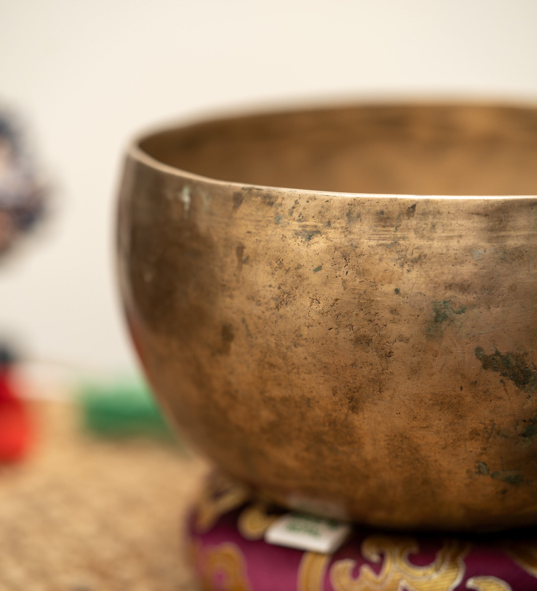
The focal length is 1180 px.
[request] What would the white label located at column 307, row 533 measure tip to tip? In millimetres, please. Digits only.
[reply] 23
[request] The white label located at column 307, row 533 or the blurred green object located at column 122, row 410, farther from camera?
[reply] blurred green object
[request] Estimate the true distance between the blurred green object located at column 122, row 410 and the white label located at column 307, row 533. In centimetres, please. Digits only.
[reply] 14.9
